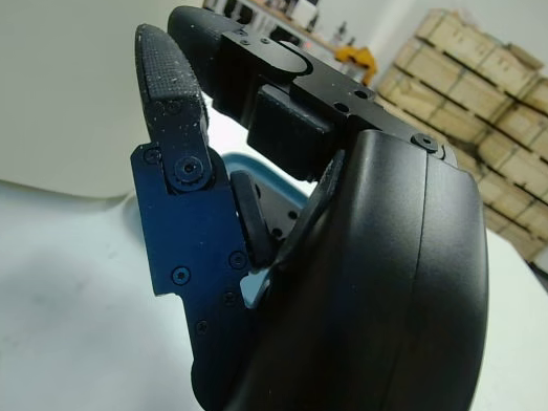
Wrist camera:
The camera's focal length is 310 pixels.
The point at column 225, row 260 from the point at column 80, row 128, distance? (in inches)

Roughly 6.2 inches.

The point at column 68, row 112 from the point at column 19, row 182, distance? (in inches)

Roughly 2.3 inches.

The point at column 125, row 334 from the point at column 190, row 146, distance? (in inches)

Roughly 5.3 inches.

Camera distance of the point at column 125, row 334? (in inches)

Roughly 6.4 inches.

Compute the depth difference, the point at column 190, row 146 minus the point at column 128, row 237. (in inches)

Roughly -5.3 inches.

